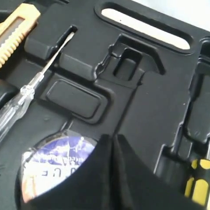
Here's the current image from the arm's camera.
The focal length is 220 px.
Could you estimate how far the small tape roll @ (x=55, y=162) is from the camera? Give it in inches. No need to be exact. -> Approximately 5 inches.
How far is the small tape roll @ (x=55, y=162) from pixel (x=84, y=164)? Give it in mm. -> Looks like 55 millimeters.
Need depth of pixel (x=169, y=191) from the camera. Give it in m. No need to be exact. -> It's about 0.07 meters away.
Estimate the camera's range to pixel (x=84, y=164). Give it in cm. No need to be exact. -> Roughly 8 centimeters from the viewpoint.
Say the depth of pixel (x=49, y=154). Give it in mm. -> 135 millimeters or so.
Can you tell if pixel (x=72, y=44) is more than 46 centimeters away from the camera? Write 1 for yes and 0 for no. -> 0
